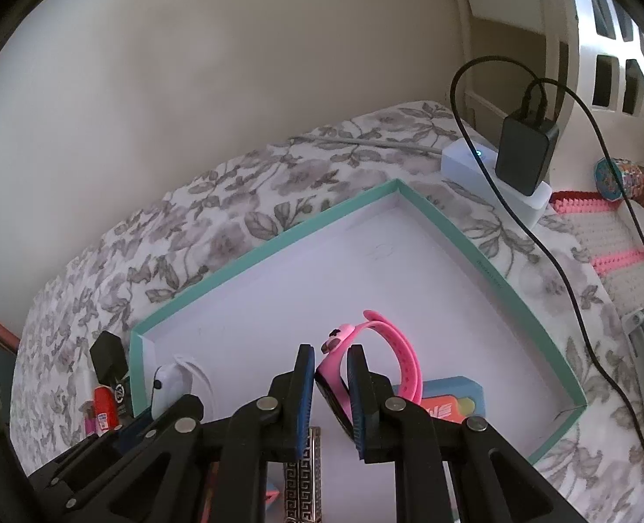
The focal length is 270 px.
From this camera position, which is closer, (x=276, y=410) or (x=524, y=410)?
(x=276, y=410)

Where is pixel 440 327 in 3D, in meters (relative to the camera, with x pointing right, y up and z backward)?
(0.080, -0.044, -0.164)

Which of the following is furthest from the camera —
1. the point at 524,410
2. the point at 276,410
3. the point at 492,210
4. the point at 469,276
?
the point at 492,210

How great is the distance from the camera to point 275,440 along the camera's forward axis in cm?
6.2

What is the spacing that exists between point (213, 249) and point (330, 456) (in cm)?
22.3

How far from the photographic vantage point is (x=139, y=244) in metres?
0.345

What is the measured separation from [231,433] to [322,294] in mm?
149

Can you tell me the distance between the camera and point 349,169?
291 millimetres

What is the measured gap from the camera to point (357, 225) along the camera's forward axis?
0.764ft

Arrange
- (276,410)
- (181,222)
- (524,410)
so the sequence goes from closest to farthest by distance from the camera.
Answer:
(276,410), (524,410), (181,222)

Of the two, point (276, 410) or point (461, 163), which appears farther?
point (461, 163)

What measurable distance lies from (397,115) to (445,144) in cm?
11.0

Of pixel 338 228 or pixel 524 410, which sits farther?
pixel 338 228

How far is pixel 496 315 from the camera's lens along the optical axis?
155mm

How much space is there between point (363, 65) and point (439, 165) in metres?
0.240

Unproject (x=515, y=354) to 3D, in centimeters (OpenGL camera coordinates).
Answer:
(12.8, -5.9, -13.6)

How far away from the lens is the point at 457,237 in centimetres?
17.6

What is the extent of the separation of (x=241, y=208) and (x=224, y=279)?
0.117 m

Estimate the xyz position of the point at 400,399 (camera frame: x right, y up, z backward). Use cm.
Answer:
(2.5, -4.3, -7.5)

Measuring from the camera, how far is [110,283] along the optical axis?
317 millimetres

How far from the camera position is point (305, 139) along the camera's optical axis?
366 mm

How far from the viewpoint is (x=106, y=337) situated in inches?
8.56

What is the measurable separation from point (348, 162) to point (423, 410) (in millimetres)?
284
